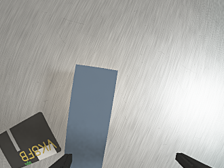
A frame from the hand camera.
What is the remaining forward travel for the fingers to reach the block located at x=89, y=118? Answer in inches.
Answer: 0.5 in
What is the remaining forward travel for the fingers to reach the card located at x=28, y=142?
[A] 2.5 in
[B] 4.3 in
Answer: [A]
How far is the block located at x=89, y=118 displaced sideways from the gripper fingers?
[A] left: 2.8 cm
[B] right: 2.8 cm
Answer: [A]
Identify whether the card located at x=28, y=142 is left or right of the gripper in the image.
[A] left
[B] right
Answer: [A]
